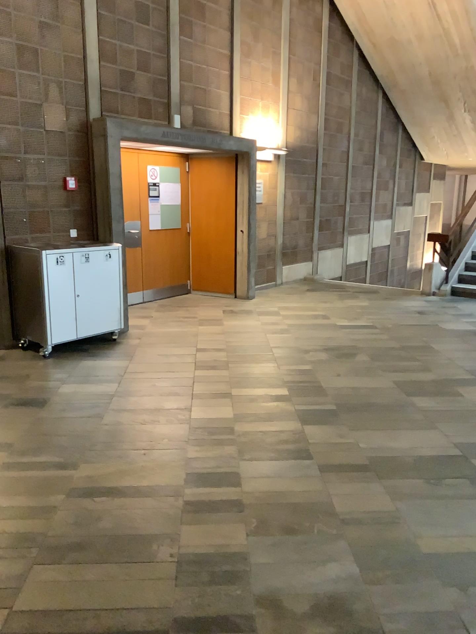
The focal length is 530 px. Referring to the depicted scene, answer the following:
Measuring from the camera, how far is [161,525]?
8.09ft

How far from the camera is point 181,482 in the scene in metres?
2.82

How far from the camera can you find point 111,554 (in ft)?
7.44

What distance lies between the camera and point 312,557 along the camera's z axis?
2.25 m

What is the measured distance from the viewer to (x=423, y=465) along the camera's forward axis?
119 inches

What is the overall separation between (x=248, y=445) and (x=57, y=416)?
1382 millimetres

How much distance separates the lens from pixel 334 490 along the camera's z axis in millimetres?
2766

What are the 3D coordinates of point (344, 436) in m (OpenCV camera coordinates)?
(0.68, 0.78, 3.39)

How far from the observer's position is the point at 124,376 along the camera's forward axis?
14.5 ft

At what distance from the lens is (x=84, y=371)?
4.53 m

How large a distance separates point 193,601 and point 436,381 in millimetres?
3030

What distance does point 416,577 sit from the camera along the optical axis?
2.14 meters

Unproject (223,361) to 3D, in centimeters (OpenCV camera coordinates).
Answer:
(-14, 42, 481)

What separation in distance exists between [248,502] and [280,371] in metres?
2.01

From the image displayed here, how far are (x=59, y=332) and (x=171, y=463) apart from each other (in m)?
2.38

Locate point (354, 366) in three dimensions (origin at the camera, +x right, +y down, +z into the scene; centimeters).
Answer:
(103, 46, 472)

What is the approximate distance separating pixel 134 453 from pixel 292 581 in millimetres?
1353

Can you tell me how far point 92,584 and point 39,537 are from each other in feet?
1.38
